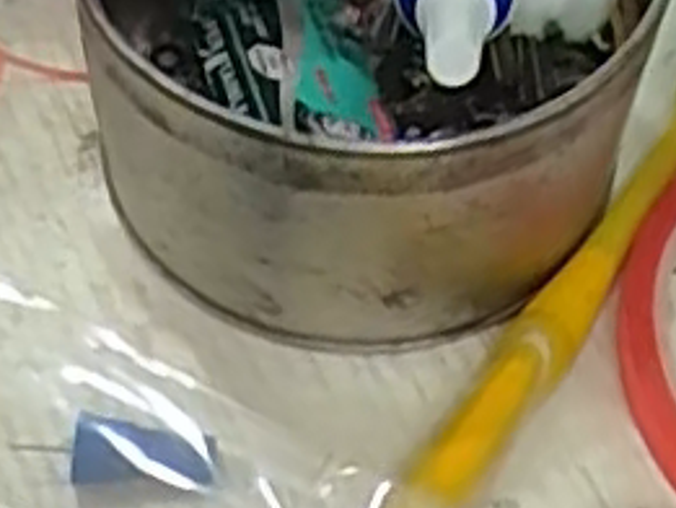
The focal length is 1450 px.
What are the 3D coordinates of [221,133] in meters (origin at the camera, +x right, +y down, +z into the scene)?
(-0.016, -0.017, 0.203)

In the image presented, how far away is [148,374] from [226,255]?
24mm

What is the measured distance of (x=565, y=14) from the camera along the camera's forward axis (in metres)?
0.236

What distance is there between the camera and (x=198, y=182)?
0.217 meters

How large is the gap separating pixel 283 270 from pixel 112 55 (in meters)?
0.043

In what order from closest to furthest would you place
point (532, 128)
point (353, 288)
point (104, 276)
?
point (532, 128) → point (353, 288) → point (104, 276)

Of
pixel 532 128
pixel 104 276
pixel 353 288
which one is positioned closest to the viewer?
pixel 532 128

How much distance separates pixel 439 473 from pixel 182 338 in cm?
5.1

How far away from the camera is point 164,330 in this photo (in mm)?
248

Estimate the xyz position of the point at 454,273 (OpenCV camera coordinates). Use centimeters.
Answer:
(1.8, 0.3, 22.9)

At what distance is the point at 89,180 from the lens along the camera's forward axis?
0.871 ft

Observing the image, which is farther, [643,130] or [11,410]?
[643,130]

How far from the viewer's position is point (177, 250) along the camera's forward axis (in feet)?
0.787

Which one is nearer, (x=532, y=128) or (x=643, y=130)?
(x=532, y=128)

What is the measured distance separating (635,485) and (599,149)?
55 millimetres

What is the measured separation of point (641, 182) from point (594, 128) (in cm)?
4.9

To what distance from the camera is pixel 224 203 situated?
8.55 inches

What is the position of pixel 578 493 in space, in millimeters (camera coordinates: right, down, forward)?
(39, 39, 237)

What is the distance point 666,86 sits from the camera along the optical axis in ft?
0.921

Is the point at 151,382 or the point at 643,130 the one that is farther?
the point at 643,130

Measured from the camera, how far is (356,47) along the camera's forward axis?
0.256 metres

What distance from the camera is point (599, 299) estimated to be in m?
0.249
